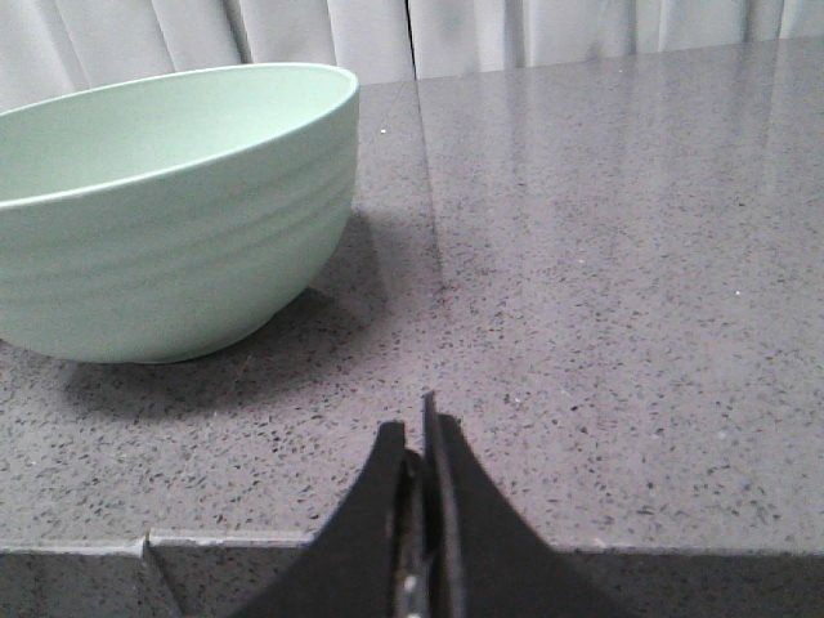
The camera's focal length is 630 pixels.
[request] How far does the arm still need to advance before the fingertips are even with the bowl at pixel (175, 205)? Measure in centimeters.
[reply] Roughly 10 centimeters.
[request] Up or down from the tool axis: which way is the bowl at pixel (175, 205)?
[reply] Up.
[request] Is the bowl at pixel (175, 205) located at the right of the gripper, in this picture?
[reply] No
